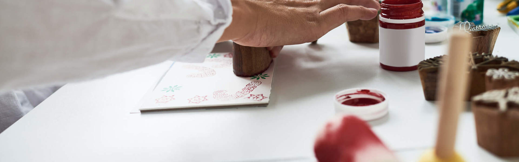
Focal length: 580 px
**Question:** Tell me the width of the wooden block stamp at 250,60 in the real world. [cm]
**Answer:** 5 cm

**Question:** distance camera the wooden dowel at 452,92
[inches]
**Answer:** 16 in

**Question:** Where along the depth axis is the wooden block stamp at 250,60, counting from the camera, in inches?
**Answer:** 27 in

